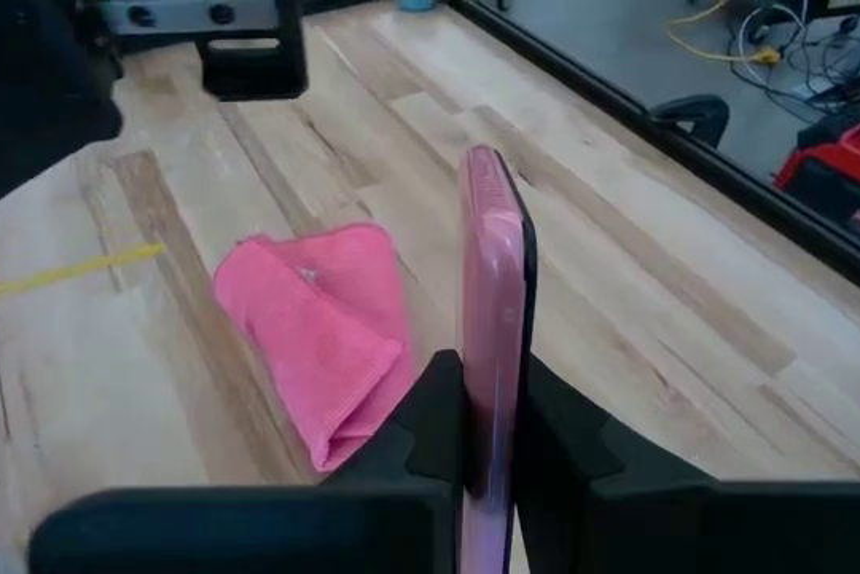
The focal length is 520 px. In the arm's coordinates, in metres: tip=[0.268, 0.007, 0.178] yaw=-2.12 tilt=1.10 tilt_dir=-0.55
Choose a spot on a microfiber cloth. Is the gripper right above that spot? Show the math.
Microfiber cloth: pixel (322, 334)
Spot straight below the gripper: (486, 375)
Error right in the picture ~ -0.077 m
Error up in the picture ~ 0.120 m
Picture right, in the arm's axes = (cos(yaw), sin(yaw)) = (cos(-2.12), sin(-2.12)) = (-0.522, -0.853)
Picture up, in the arm's axes = (-sin(yaw), cos(yaw)) = (0.853, -0.522)
Move = error right * picture right + error up * picture up = -0.077 * (-0.522, -0.853) + 0.120 * (0.853, -0.522) = (0.143, 0.003) m
Goal = tip + move = (0.268, 0.007) + (0.143, 0.003) = (0.411, 0.010) m
Length of the move = sqrt(0.143**2 + 0.003**2) = 0.143 m
Lined up (within 0.02 m)? 0.143 >= 0.02, so no
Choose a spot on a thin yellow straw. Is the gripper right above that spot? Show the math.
Thin yellow straw: pixel (42, 275)
Spot straight below the gripper: (486, 375)
Error right in the picture ~ -0.292 m
Error up in the picture ~ 0.190 m
Picture right, in the arm's axes = (cos(yaw), sin(yaw)) = (cos(-2.12), sin(-2.12)) = (-0.522, -0.853)
Picture up, in the arm's axes = (-sin(yaw), cos(yaw)) = (0.853, -0.522)
Move = error right * picture right + error up * picture up = -0.292 * (-0.522, -0.853) + 0.190 * (0.853, -0.522) = (0.314, 0.150) m
Goal = tip + move = (0.268, 0.007) + (0.314, 0.150) = (0.582, 0.157) m
Length of the move = sqrt(0.314**2 + 0.150**2) = 0.348 m
Lined up (within 0.02 m)? 0.348 >= 0.02, so no
